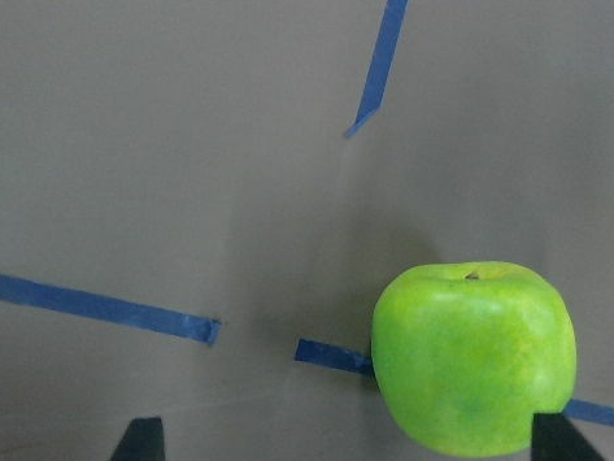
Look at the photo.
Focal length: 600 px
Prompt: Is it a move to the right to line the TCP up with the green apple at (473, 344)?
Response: Yep

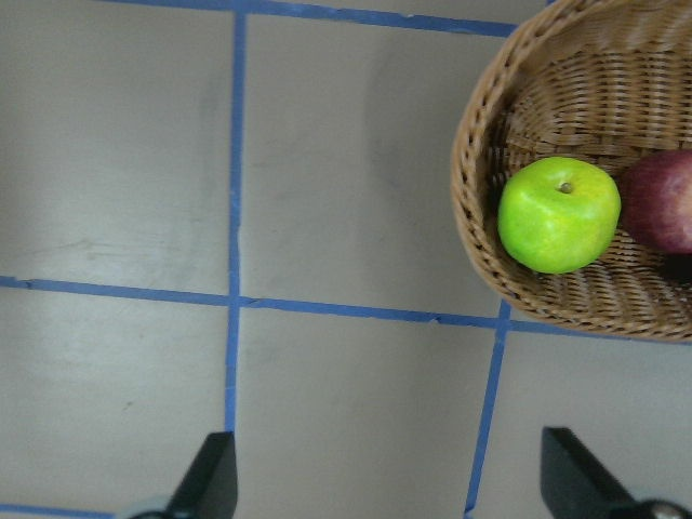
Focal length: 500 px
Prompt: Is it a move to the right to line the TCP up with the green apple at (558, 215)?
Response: Yep

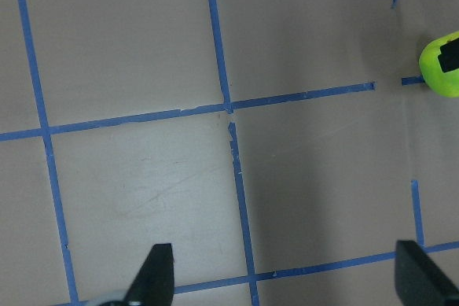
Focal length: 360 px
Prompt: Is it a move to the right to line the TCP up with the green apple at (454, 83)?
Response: Yep

